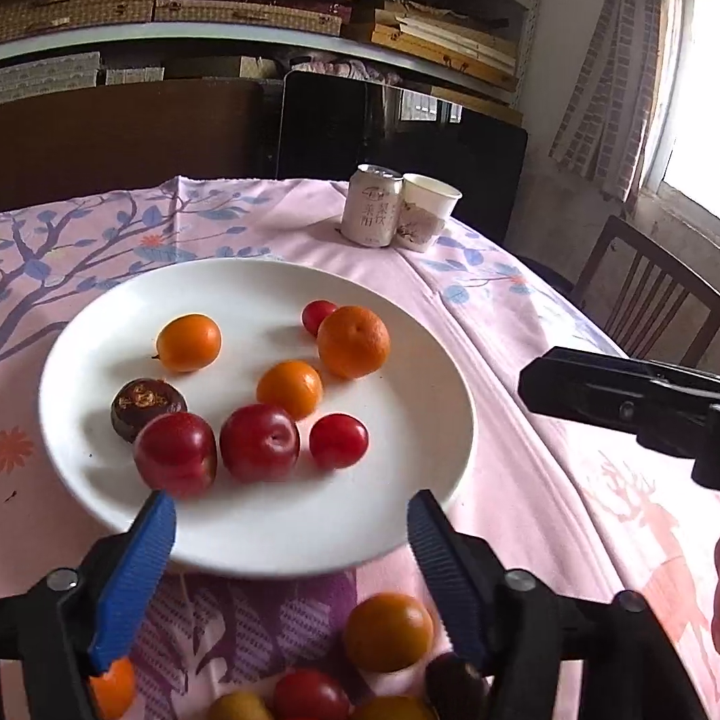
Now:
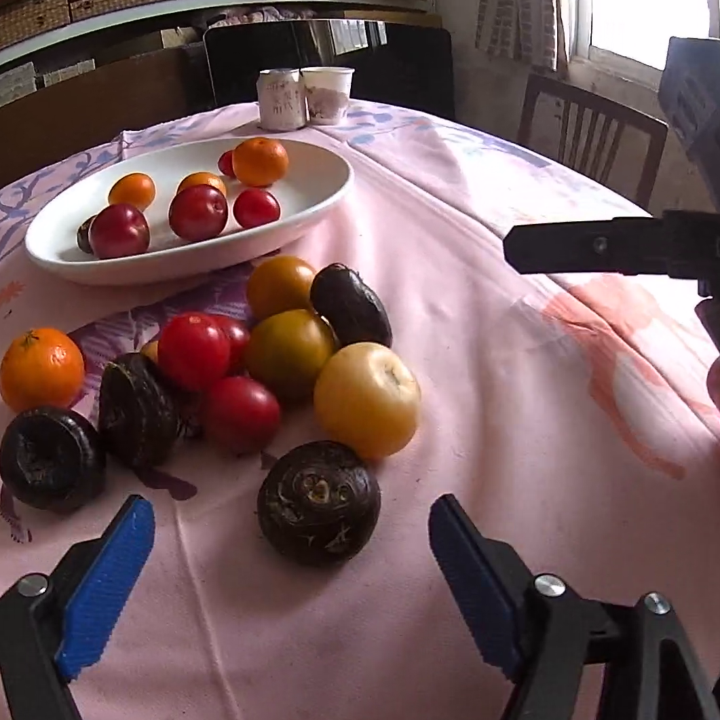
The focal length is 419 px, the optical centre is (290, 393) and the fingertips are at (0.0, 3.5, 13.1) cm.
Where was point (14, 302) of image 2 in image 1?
[18, 476]
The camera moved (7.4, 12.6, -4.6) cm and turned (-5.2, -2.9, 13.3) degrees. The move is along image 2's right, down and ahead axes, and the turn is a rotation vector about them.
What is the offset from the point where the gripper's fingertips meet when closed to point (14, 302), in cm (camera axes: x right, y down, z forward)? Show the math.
Same point in image 1: (18, 476)
Lens distortion: too large to triangulate
Depth by eye ≈ 25.4 cm
Right of the camera ≈ -20.3 cm
Down from the camera ≈ -6.7 cm
From the fingertips = (right, down, depth) − fingertips = (-20.3, -6.7, 25.4) − (0.0, 3.5, 13.1) = (-20.3, -10.2, 12.3) cm
Between the fingers? no
